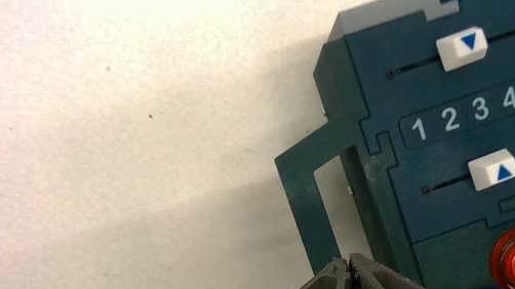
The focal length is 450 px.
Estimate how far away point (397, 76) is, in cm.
20.0
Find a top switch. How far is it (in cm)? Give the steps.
Location: (463, 46)
Endpoints: (440, 56), (485, 39)
Apparent size = sqrt((485 - 440)^2 + (56 - 39)^2) = 48 px
Actual size ≈ 1.9 cm
Depth = focal length * actual size / apparent size = 450 * 1.9 / 48 = 17.8 cm
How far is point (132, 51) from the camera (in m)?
0.27
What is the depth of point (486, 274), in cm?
21.3
